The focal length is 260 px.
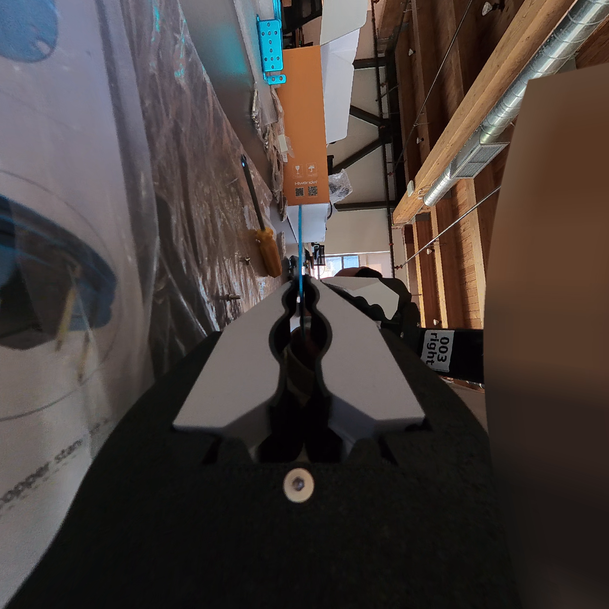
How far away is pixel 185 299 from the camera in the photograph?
0.113m

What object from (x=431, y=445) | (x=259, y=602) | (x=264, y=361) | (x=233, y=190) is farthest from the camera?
(x=233, y=190)

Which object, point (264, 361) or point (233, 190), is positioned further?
point (233, 190)

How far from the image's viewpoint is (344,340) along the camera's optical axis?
9.1 cm

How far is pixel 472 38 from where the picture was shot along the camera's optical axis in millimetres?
3865

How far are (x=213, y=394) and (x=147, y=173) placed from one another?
0.259ft

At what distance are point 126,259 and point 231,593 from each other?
82 mm

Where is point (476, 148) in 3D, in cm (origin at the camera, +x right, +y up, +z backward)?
(198.4, 180.6, -301.4)

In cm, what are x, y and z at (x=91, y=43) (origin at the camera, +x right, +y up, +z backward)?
(-5.7, 7.0, -7.0)

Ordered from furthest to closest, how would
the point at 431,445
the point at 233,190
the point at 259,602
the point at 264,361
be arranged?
the point at 233,190 → the point at 264,361 → the point at 431,445 → the point at 259,602

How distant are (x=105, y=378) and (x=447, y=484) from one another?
3.36 inches

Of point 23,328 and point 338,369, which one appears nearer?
point 23,328

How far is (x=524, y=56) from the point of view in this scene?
8.300ft

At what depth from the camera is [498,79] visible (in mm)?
2739

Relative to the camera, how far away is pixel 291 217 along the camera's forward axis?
1.822 feet

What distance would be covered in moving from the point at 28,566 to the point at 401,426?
0.264ft

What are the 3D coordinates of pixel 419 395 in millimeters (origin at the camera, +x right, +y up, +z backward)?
(32, -25, -72)

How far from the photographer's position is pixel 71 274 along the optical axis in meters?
0.061

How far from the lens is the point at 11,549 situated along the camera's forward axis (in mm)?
47

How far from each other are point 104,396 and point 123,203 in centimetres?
5.6

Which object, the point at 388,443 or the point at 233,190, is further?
the point at 233,190

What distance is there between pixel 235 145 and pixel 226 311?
0.428ft

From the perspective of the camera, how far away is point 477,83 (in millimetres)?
2979
